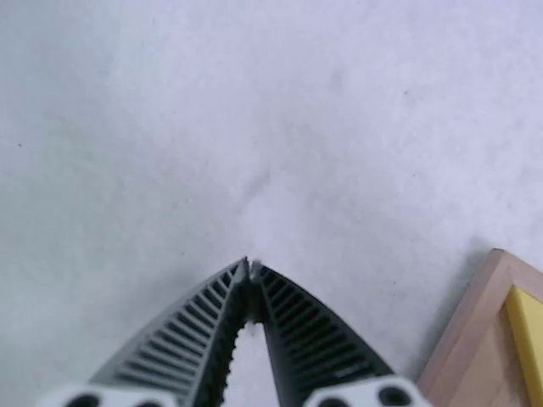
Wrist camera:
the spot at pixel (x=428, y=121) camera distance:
14.1 cm
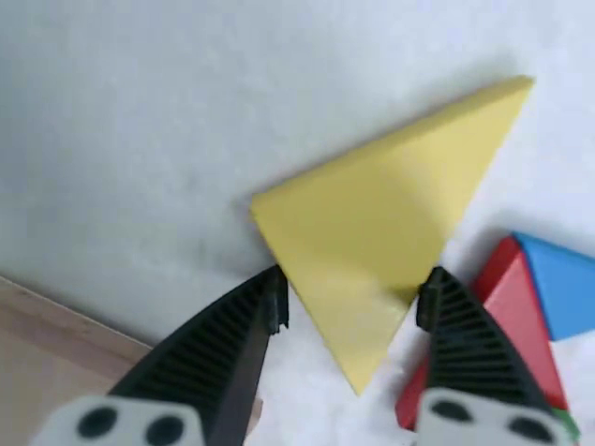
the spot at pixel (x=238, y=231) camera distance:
13.1 cm
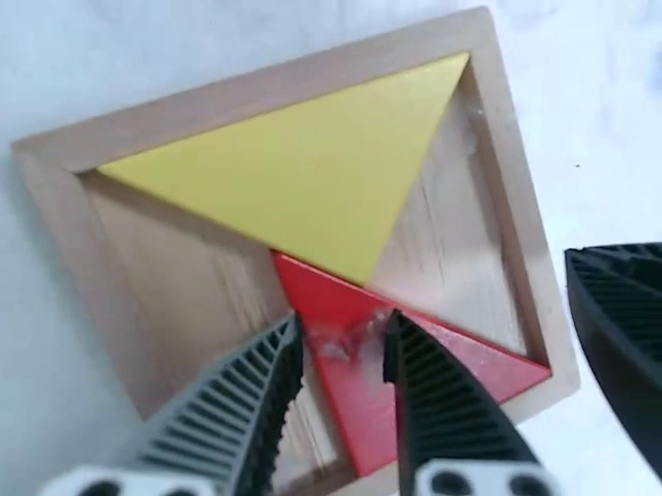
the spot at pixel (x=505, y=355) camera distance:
15.3 cm
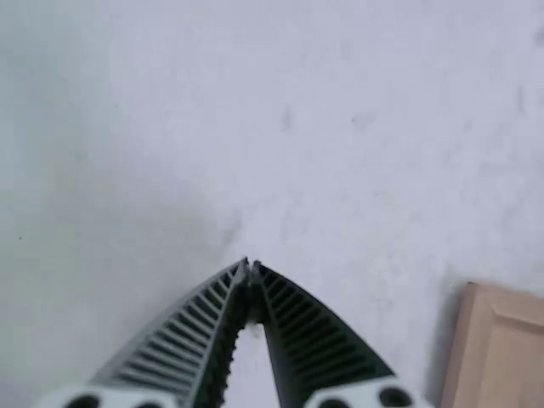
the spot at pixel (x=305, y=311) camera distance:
11.0 cm
